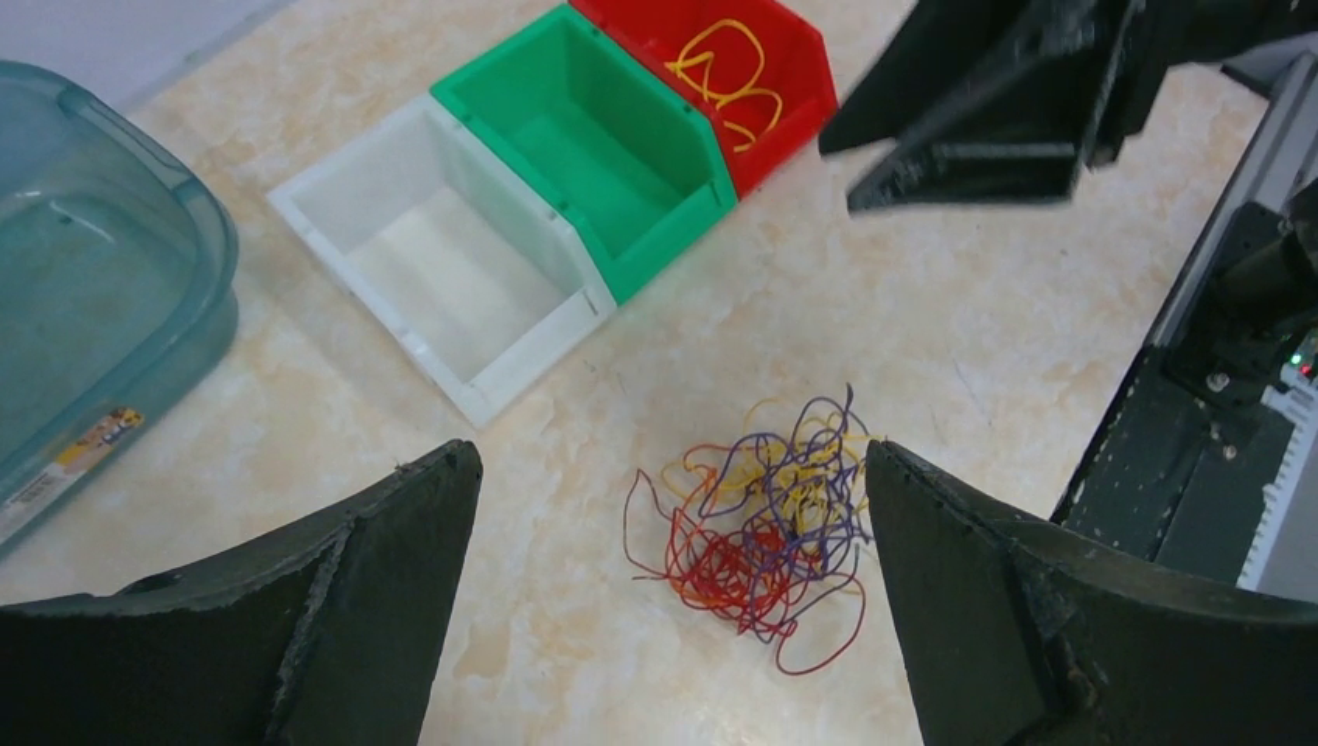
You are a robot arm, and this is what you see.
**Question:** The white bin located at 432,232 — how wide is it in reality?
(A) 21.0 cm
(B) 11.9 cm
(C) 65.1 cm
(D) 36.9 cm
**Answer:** (B) 11.9 cm

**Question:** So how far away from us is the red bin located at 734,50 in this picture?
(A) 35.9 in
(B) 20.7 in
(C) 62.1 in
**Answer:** (B) 20.7 in

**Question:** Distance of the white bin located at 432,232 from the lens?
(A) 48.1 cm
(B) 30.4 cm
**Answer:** (A) 48.1 cm

